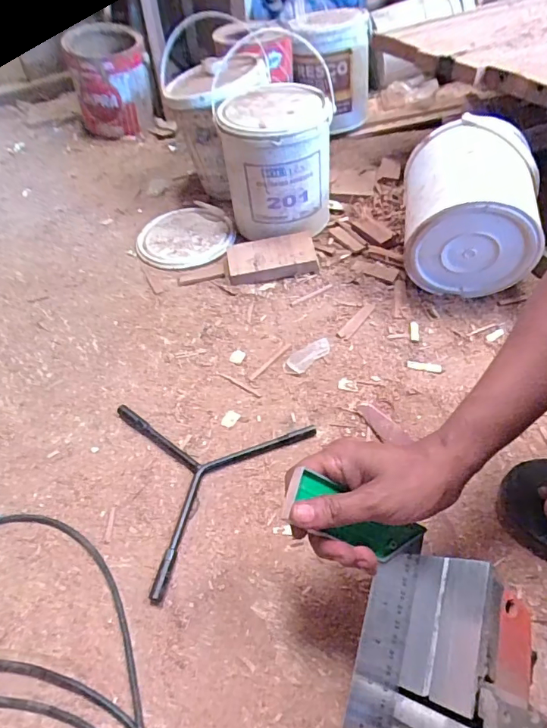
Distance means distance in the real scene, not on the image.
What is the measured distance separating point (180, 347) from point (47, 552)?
0.312 meters

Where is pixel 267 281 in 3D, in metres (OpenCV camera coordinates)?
(-0.009, -0.135, 0.761)

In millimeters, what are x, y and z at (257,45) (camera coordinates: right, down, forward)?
(-30, -586, 850)

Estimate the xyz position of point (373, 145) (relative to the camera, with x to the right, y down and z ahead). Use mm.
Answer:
(237, -521, 1101)

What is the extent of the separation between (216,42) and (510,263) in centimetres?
74.7

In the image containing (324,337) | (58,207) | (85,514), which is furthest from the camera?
(58,207)

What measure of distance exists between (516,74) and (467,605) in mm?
762

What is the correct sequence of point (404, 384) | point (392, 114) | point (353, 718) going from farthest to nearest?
1. point (392, 114)
2. point (404, 384)
3. point (353, 718)

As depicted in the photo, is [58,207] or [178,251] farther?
[58,207]

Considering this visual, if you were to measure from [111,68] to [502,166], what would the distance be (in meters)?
0.908

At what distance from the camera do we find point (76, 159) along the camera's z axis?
117.0cm

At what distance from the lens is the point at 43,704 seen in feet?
1.334

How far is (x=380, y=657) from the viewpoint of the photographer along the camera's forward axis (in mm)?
324

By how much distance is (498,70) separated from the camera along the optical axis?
0.697 m

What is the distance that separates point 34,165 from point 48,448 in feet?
2.900

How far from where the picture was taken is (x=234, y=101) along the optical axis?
766mm

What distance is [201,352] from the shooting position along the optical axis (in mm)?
675

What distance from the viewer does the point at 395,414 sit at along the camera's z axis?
576 mm

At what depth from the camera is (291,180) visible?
0.737 metres

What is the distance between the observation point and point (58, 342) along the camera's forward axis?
2.341 ft

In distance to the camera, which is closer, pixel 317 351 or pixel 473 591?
pixel 473 591

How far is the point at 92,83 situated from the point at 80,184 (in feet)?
0.825

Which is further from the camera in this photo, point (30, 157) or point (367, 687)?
point (30, 157)
